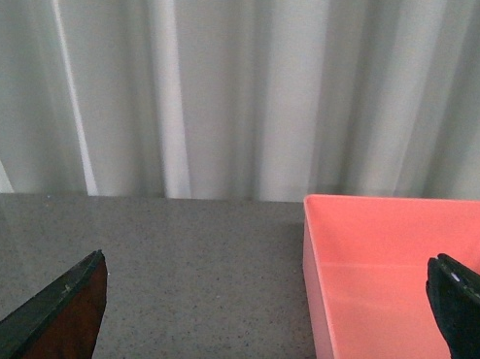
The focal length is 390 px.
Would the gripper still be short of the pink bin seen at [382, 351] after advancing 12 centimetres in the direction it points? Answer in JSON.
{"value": true}
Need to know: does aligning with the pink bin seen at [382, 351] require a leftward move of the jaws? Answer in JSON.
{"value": false}
